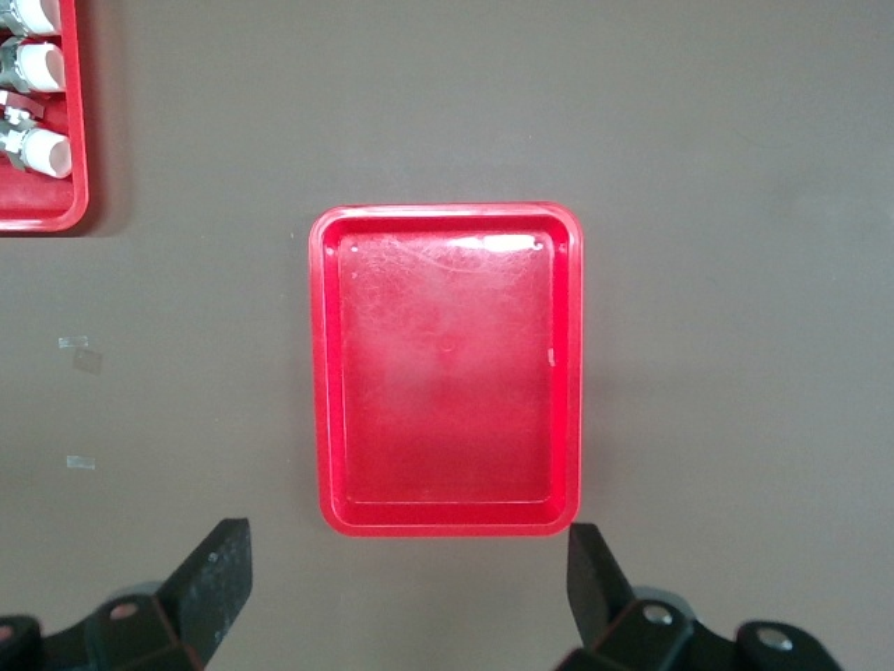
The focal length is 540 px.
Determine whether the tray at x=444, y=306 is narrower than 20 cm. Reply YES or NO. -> NO
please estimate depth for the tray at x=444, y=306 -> 55.7 cm
